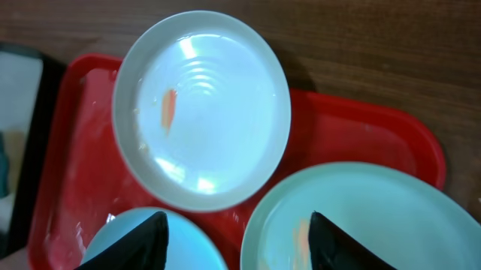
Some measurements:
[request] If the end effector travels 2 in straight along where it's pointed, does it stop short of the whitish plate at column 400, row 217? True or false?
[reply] True.
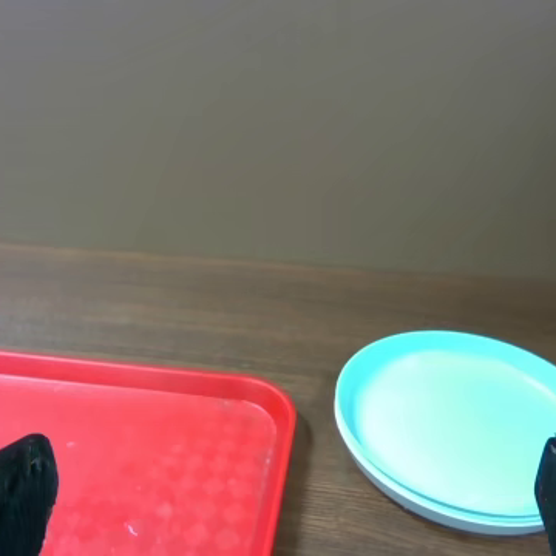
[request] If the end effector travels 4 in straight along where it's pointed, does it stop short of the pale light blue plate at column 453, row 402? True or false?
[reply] True.
